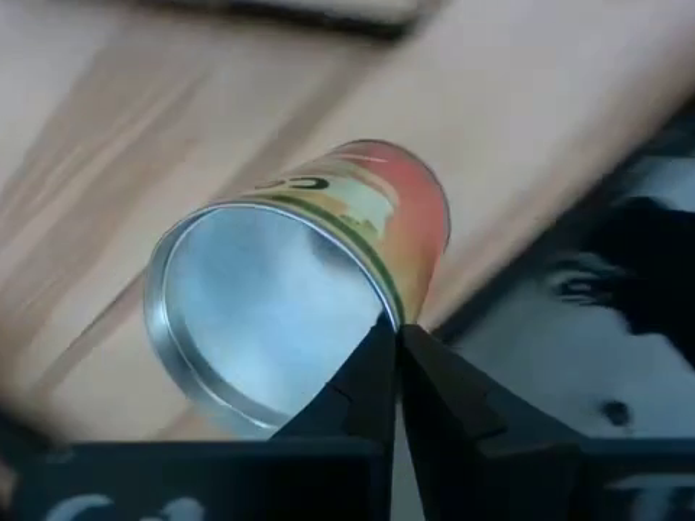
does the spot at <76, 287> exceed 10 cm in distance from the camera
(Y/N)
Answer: Y
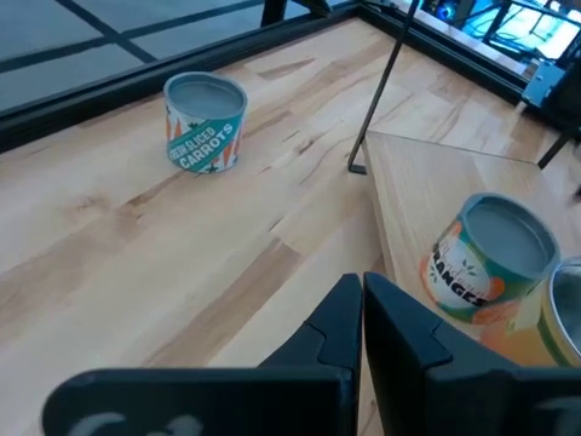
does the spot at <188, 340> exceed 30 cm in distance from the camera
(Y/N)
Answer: N
